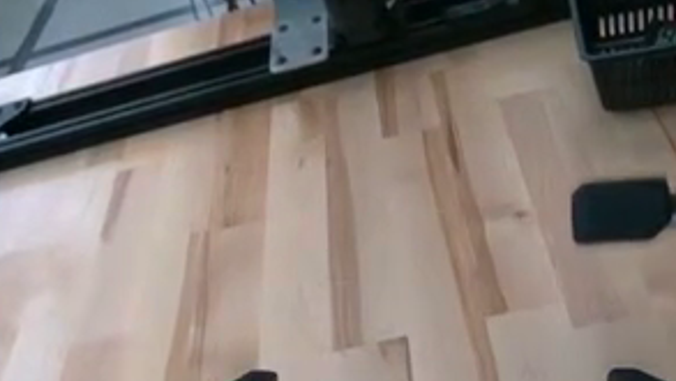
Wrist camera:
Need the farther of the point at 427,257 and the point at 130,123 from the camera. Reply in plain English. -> Between the point at 427,257 and the point at 130,123, the one lying at greater depth is the point at 130,123.
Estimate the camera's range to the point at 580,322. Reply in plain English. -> The z-distance from the camera to the point at 580,322 is 38.0cm.
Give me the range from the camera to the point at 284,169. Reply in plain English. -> From the viewpoint of this photo, the point at 284,169 is 55.4cm away.
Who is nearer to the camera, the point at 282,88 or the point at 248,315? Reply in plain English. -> The point at 282,88 and the point at 248,315 differ in depth, and the closer of them is the point at 248,315.
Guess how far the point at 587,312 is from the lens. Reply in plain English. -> From the lens, the point at 587,312 is about 38.3cm away.
